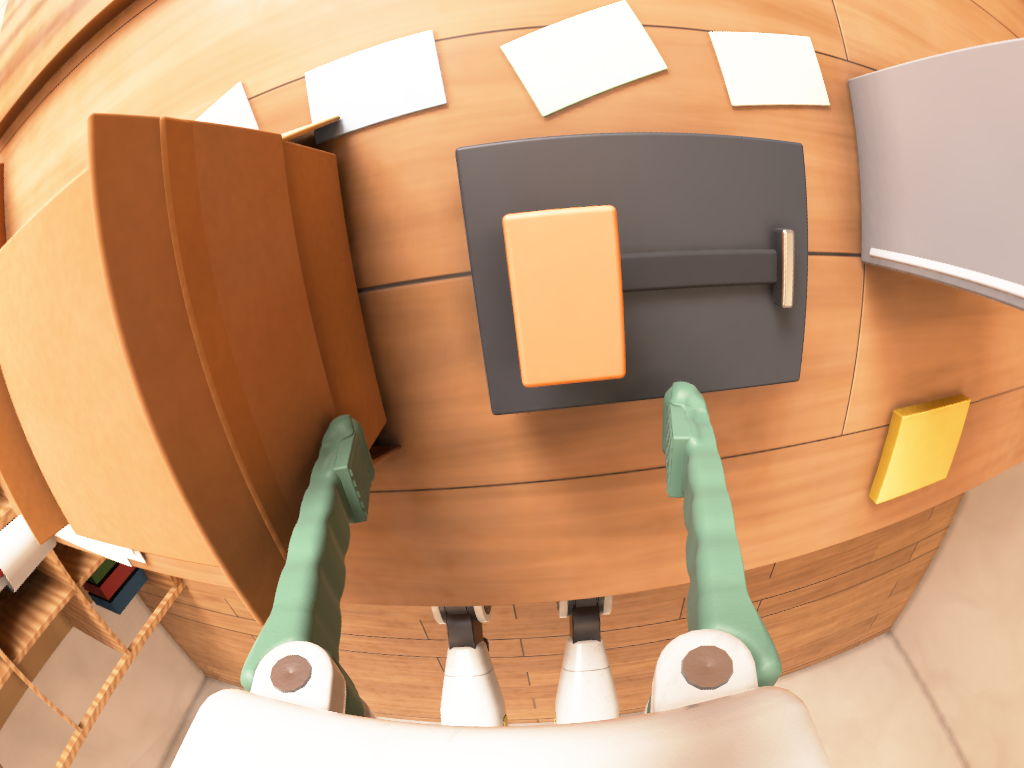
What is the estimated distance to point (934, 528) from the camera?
1288 mm

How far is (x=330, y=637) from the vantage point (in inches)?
3.41

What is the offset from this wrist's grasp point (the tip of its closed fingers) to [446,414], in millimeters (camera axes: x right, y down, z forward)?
(-41, -2, 87)

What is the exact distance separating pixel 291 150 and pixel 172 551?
0.182m

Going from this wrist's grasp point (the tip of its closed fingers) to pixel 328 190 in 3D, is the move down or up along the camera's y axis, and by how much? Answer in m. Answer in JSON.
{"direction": "up", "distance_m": 0.118}

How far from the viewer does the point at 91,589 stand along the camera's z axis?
1132mm

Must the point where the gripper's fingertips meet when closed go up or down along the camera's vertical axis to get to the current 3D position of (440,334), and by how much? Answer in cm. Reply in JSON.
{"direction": "up", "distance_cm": 4.9}

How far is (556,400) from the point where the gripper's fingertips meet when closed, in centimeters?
2.9

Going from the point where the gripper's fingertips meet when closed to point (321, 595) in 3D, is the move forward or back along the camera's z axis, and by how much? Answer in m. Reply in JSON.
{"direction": "back", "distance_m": 0.085}

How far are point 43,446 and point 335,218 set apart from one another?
20.3 centimetres

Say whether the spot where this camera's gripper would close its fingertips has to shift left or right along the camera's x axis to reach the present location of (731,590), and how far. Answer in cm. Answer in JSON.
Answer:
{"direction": "right", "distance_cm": 4.5}

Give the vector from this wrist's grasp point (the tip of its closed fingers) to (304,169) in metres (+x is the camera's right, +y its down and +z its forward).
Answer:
(-0.094, -0.118, -0.016)

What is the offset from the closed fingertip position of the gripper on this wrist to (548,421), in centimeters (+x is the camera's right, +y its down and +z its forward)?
(2.3, 0.3, 8.7)

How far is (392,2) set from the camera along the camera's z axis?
16.8 centimetres

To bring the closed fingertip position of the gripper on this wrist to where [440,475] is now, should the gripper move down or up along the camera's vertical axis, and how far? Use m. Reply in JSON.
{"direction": "down", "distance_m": 0.041}

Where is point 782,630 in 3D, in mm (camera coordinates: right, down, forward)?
(1277, 1164, 1483)

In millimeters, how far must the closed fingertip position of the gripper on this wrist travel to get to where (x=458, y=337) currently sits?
89

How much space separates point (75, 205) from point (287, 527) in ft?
0.463

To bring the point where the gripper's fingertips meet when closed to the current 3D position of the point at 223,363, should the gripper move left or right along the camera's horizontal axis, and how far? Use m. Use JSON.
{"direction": "left", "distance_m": 0.088}

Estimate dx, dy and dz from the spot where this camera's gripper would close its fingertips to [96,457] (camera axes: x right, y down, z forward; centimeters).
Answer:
(-17.7, 1.1, -5.8)
